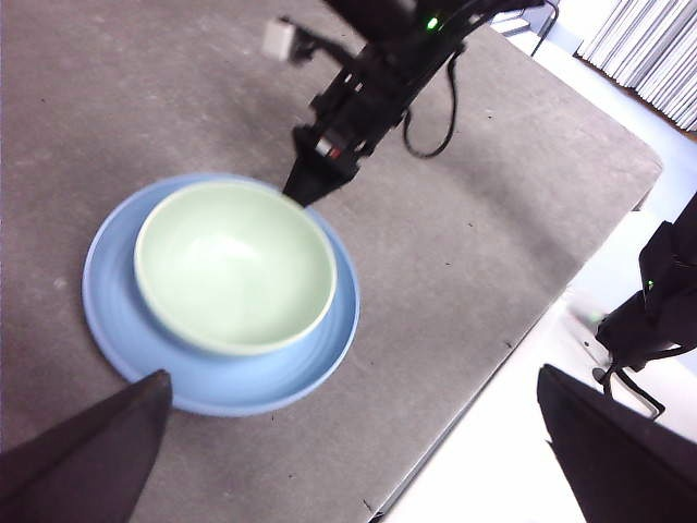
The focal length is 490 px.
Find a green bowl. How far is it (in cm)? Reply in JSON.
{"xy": [235, 266], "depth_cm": 41.4}
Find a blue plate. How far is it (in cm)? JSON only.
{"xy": [214, 386], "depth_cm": 35.9}
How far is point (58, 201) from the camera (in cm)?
43.1
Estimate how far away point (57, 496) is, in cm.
8.2
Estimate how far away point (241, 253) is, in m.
0.420
